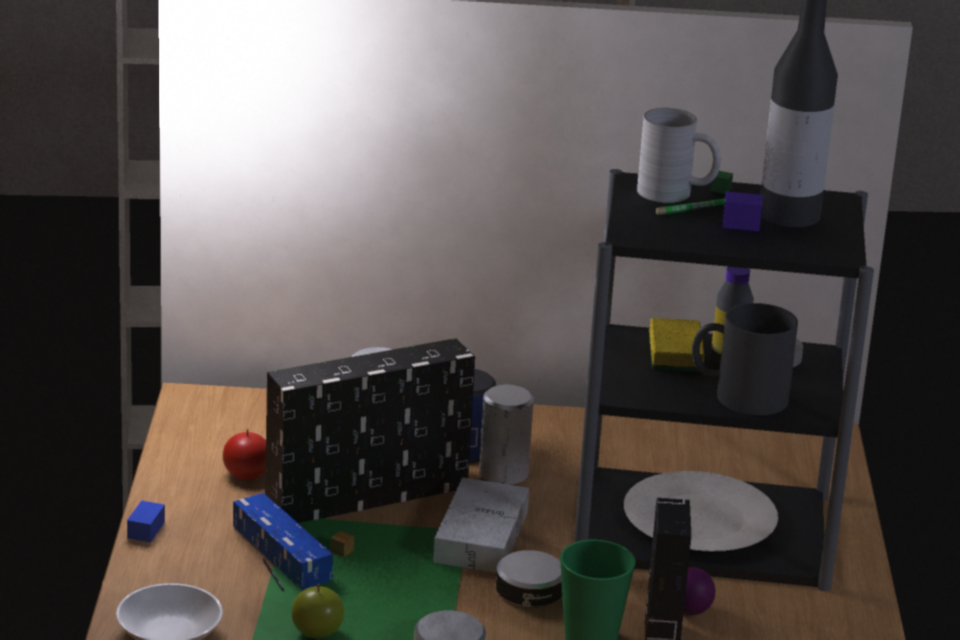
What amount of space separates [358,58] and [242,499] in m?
0.624

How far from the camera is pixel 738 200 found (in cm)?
302.9

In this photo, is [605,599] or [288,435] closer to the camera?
[605,599]

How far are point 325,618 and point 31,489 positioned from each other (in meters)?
2.206

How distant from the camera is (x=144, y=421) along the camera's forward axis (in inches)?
188.25

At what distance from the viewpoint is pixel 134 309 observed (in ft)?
15.202

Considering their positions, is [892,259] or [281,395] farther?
[892,259]

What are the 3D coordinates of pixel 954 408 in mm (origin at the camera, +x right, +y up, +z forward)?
(1047, -195, 5563)

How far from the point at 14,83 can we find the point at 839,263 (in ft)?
11.877

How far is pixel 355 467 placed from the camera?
3230 mm

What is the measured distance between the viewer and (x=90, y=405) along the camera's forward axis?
5373mm

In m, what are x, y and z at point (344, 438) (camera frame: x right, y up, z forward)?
(-0.172, -0.151, 3.203)

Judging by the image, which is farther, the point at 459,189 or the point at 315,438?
the point at 459,189

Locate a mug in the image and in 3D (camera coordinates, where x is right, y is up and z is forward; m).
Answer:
(753, 358), at (0.330, -0.046, 3.041)

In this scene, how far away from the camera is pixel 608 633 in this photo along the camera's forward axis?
298.7 centimetres

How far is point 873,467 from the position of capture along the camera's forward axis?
5308mm

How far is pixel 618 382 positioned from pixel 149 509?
24.21 inches

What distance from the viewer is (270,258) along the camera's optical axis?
3523 millimetres
